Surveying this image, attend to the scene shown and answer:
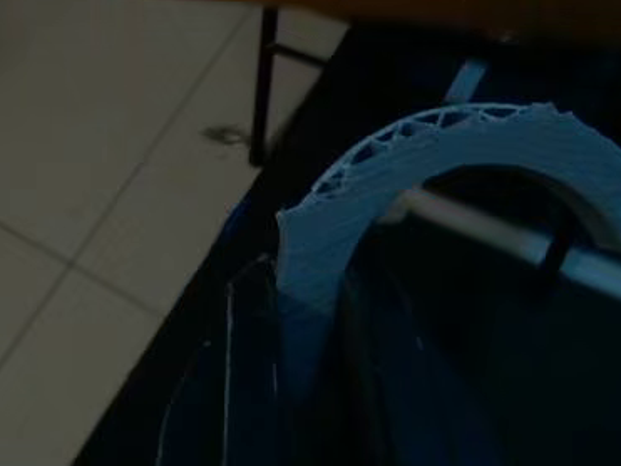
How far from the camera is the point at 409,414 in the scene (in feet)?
0.23

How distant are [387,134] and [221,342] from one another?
33 millimetres

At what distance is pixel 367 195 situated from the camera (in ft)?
0.28

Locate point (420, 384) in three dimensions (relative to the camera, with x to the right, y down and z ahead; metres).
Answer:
(0.012, 0.016, 0.074)

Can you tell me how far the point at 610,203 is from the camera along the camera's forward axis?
8.9 cm

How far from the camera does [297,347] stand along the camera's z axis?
0.09 meters

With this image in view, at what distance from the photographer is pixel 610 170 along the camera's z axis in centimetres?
8.7

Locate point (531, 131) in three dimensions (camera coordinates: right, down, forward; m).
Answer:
(0.026, -0.012, 0.083)

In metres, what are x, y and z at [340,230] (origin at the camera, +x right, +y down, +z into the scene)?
(0.004, 0.000, 0.084)

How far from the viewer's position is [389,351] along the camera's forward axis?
7.6cm

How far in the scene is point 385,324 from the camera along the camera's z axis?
78mm

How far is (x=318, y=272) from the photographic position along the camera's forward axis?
3.36 inches

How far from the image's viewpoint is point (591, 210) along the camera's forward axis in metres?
0.09

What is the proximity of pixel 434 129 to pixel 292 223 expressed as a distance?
2.1 centimetres
